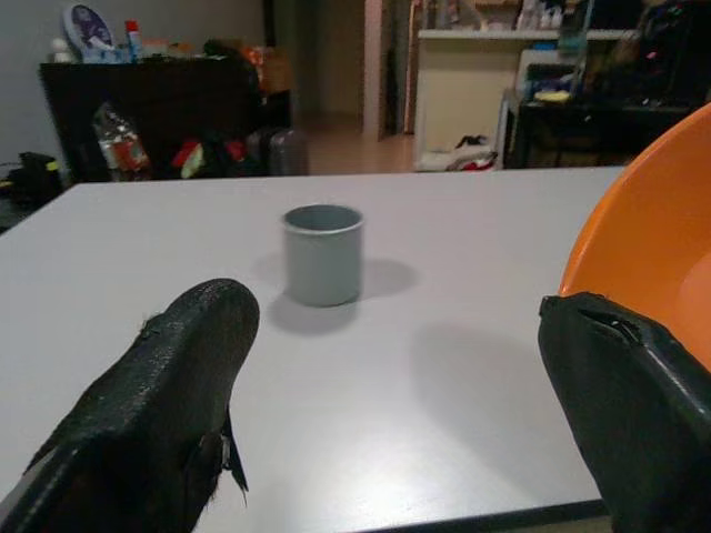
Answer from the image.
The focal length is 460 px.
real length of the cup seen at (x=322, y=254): 0.100 m
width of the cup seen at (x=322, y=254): 0.066 m
